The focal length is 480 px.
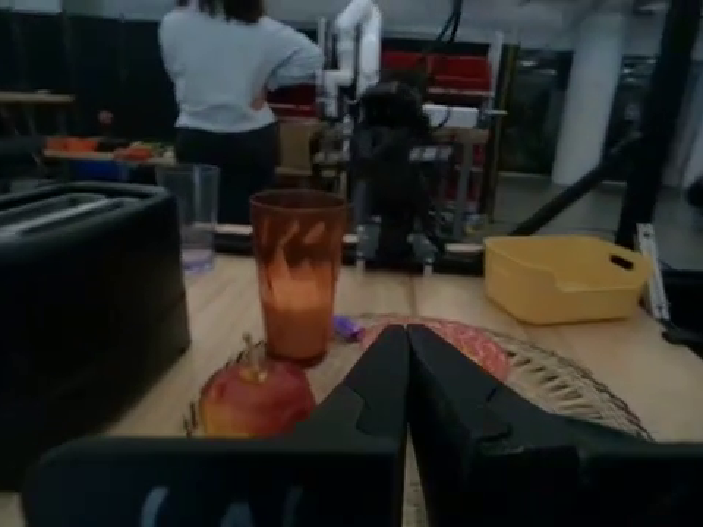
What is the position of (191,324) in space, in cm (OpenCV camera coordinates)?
(-18.0, 6.9, 54.1)

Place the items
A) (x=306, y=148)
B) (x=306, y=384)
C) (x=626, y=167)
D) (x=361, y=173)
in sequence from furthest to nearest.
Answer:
(x=306, y=148) > (x=626, y=167) > (x=361, y=173) > (x=306, y=384)

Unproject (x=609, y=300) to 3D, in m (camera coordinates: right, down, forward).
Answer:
(0.329, 0.048, 0.588)

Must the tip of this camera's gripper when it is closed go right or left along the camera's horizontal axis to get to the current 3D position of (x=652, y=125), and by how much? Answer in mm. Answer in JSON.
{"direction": "right", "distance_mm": 410}

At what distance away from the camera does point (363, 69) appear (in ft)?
8.292

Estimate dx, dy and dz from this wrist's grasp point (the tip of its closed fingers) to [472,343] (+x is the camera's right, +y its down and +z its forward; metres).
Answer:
(0.088, 0.047, 0.287)

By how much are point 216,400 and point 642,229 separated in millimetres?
668

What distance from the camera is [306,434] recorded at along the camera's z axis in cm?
6.1

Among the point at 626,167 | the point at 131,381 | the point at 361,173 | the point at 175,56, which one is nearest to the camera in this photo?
the point at 131,381

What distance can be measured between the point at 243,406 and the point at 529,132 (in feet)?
18.357

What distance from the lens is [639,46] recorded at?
4.904 m

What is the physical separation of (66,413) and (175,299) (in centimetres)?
14.8

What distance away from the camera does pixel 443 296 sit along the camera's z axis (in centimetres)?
65.8

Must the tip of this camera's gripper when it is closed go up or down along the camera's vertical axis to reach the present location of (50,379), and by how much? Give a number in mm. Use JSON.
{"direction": "down", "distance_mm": 57}

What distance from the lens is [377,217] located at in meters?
0.752

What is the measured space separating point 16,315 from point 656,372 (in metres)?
0.565

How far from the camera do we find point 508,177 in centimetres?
540.6

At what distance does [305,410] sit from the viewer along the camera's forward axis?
0.285 metres

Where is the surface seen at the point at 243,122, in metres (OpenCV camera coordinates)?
(-0.476, -0.627, 2.128)

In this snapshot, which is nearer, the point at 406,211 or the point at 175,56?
the point at 406,211

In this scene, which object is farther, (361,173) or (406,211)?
(406,211)

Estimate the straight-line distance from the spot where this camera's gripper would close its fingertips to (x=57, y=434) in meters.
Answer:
0.318

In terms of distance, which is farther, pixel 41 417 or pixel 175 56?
pixel 175 56

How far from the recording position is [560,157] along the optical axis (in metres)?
5.271

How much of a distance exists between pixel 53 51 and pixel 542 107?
473.5 cm

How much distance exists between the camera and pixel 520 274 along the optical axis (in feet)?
1.877

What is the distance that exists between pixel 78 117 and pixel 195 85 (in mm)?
2235
